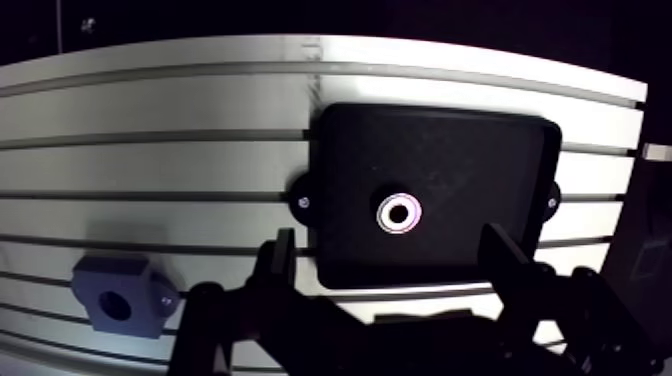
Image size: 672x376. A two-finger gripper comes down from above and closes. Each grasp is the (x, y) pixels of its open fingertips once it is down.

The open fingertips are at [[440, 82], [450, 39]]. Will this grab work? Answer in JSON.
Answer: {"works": false, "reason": "misses"}

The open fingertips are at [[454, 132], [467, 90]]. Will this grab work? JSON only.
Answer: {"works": true}

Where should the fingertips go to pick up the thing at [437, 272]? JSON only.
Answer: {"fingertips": [[399, 239], [402, 172]]}

